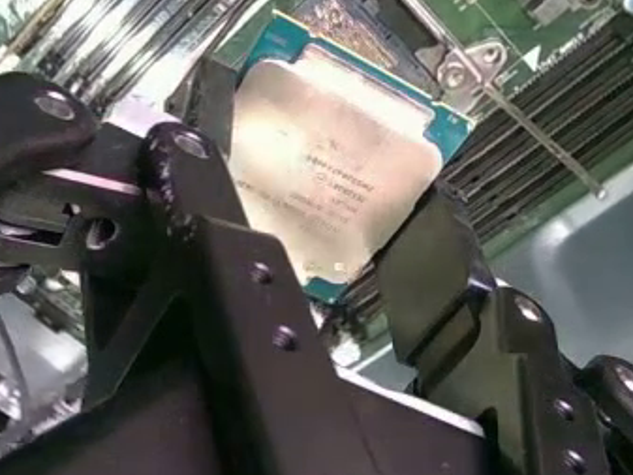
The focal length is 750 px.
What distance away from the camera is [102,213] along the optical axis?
103 millimetres

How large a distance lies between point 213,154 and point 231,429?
0.054m

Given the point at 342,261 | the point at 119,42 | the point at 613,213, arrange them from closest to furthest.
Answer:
the point at 342,261 → the point at 119,42 → the point at 613,213

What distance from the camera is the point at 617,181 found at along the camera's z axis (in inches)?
10.23

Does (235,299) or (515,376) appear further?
(515,376)

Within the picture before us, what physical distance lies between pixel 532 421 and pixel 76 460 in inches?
2.15

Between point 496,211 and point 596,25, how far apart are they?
7.0 cm

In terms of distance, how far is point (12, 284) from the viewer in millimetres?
99

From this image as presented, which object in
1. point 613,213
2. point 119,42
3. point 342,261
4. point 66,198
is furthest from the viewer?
point 613,213

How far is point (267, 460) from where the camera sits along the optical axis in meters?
0.064

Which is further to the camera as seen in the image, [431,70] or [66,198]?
[431,70]

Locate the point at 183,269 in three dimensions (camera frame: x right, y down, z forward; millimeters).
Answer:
(-16, 4, 87)

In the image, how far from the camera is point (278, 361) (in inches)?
2.94

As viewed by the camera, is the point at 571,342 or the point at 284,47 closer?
the point at 284,47

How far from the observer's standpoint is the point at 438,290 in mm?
135

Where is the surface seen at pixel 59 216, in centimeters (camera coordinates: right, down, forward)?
(-3.6, -0.3, 10.1)

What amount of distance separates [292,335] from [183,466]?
0.73 inches

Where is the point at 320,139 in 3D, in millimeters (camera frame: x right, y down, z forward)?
(1, -19, 140)

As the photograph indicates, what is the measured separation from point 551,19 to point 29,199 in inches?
6.97

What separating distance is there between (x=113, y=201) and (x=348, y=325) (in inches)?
7.40

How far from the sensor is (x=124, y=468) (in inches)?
2.52

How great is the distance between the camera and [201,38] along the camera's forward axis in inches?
8.99

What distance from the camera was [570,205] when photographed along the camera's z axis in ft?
0.872
